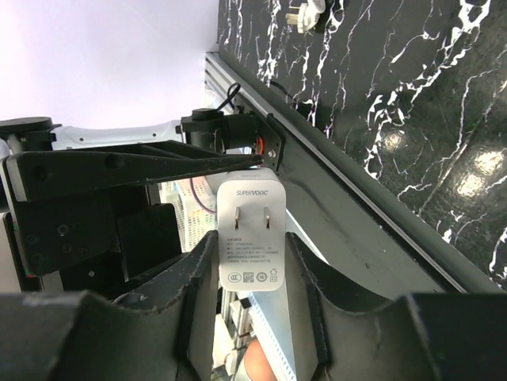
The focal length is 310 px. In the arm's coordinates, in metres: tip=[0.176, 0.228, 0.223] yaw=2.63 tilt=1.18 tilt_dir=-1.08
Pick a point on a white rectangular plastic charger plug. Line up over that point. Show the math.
White rectangular plastic charger plug: at (251, 266)
Spot straight below the gripper: (252, 234)
Error right in the image ≈ 0.006 m
Error up in the image ≈ -0.014 m
Image right, in the arm's axes = (cos(yaw), sin(yaw)) = (cos(2.63), sin(2.63)) = (-0.872, 0.490)
Image up, in the arm's axes = (-sin(yaw), cos(yaw)) = (-0.490, -0.872)
Move = error right · image right + error up · image up = 0.006 · (-0.872, 0.490) + (-0.014) · (-0.490, -0.872) = (0.002, 0.015) m
New position = tip + move = (0.176, 0.228) + (0.002, 0.015) = (0.178, 0.243) m
Length of the move = √(0.002² + 0.015²) = 0.015 m
Already lined up (within 0.02 m)? 0.015 < 0.02, so yes
